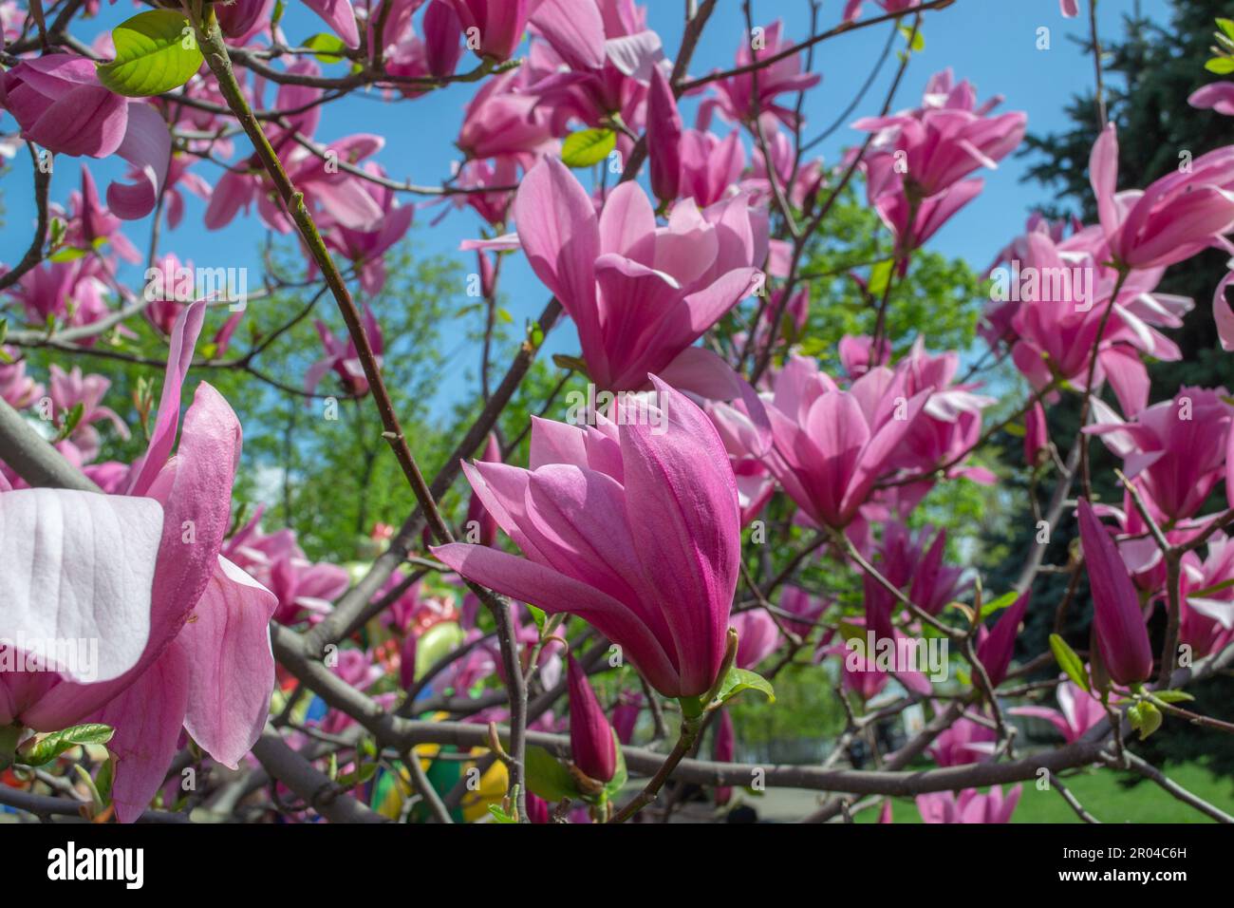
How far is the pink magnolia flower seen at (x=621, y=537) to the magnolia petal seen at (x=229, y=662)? 4.5 inches
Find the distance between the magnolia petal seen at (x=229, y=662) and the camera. 13.7 inches
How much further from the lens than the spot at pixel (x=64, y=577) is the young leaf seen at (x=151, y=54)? 4.4 inches
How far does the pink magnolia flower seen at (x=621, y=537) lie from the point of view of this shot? 14.1 inches
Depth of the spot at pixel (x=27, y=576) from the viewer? 11.1 inches
